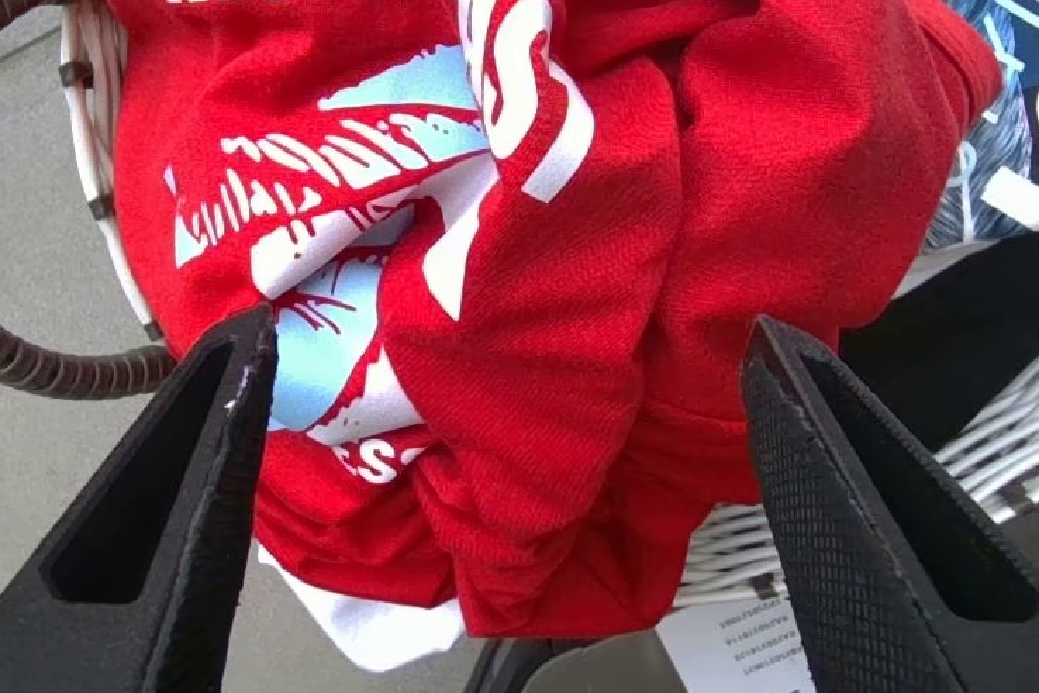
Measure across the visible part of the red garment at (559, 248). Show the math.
Real size ≈ 18.4 cm
Opposite edges: (127, 248), (915, 248)
Apparent size = 915 - 127 = 788 px
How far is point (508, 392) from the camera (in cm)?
18.4
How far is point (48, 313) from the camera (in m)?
0.622
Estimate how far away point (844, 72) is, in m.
0.160
